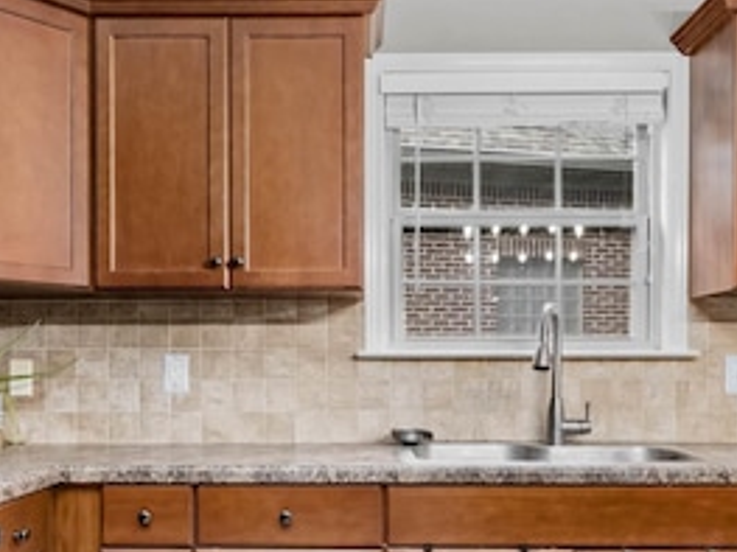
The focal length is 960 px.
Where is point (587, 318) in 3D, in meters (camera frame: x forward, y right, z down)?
(3.13, 0.71, 0.14)

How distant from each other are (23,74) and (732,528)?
2.17m

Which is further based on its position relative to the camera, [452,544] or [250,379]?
[250,379]

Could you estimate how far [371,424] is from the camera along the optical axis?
3004 mm

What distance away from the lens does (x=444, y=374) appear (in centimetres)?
302

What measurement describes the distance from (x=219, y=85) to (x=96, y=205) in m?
0.48

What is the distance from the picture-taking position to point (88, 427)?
299cm

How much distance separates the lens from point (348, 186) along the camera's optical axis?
2721 millimetres

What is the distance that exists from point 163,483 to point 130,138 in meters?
1.00

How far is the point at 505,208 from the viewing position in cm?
317

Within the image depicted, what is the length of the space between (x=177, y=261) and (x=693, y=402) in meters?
1.65

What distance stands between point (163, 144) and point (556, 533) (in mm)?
1502

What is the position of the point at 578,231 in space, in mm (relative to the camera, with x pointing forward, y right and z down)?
(3174, 687, -139)

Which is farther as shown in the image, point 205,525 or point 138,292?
point 138,292

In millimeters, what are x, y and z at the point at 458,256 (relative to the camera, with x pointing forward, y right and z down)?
(3151, 292, -57)

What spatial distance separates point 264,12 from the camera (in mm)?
2747

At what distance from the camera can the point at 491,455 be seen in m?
2.93

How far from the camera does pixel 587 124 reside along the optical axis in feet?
10.4

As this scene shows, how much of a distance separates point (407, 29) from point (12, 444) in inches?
71.2

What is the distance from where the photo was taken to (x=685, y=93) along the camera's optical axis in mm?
3108
